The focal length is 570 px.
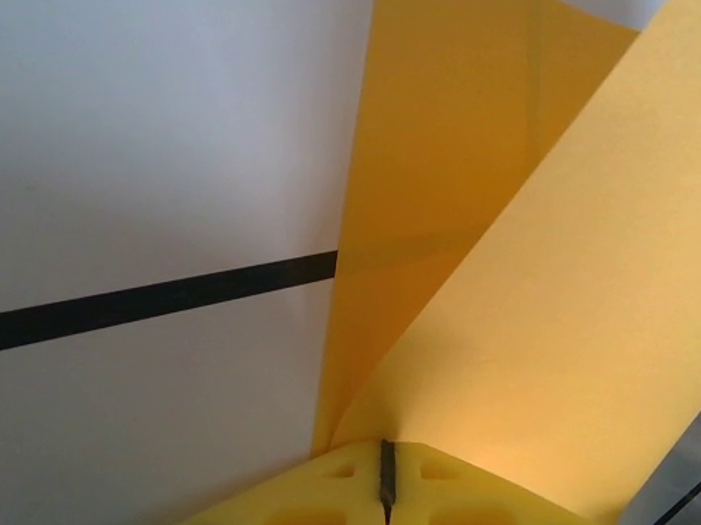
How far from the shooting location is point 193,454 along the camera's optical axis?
0.250 feet

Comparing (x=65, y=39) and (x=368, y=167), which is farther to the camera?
(x=368, y=167)

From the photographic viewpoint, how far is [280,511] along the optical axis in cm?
7.1

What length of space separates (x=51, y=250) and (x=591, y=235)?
85 mm

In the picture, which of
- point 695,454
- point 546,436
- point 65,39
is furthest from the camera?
point 695,454

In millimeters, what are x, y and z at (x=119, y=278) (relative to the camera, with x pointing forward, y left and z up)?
(67, 27, -2)

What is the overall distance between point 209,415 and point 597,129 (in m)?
0.078

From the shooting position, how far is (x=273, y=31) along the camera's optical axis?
0.074 metres

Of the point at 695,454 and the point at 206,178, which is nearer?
the point at 206,178

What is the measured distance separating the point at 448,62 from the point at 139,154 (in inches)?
2.02

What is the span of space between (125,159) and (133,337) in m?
0.021

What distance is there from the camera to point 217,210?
0.240ft

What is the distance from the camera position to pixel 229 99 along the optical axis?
72mm

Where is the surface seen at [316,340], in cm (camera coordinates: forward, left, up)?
(8.5, 0.5, -1.2)

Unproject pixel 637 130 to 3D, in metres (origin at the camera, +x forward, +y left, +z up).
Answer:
(0.099, -0.051, 0.024)

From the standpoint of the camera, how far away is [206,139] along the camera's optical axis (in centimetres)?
7.1

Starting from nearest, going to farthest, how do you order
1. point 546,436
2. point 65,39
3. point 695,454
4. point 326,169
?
1. point 65,39
2. point 326,169
3. point 546,436
4. point 695,454

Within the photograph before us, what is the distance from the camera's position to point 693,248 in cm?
11.7

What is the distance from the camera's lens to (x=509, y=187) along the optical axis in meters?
0.103

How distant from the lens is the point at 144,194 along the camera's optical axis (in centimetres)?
6.8

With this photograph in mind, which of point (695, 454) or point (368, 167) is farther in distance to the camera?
point (695, 454)

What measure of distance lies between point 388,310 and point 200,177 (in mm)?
37

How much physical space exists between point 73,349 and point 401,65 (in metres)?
0.059
